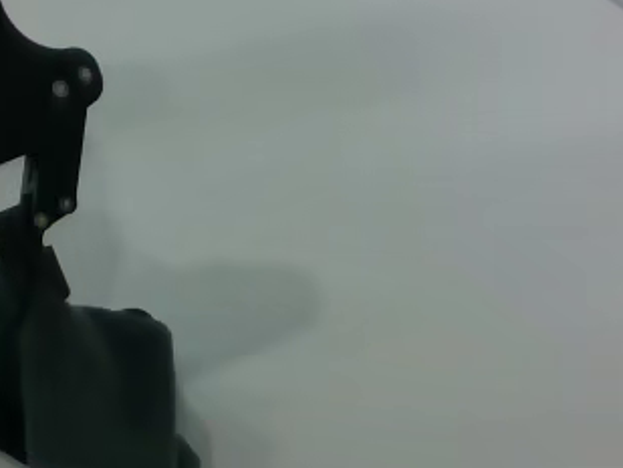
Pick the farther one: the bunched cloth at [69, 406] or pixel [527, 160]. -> I think pixel [527, 160].
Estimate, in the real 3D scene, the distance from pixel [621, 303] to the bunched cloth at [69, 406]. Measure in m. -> They're about 0.238 m apart.
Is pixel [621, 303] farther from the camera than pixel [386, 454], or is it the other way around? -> The farther one is pixel [621, 303].
